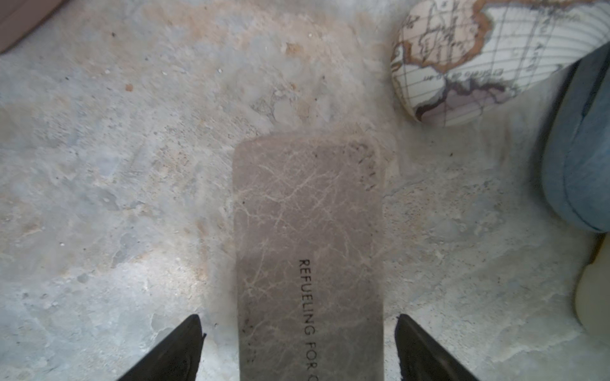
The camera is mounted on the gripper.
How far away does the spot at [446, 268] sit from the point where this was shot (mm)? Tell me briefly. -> The depth of the spot at [446, 268] is 135mm.
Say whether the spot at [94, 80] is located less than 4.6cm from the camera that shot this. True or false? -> False
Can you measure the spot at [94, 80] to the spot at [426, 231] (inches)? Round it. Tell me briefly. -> The distance of the spot at [94, 80] from the spot at [426, 231] is about 8in.
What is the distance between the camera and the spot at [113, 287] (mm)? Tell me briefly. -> Seen from the camera, the spot at [113, 287] lies at a depth of 115mm.
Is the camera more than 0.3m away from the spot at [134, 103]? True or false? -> False
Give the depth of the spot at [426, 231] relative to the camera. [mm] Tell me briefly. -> From where the picture was taken, the spot at [426, 231] is about 132mm away.
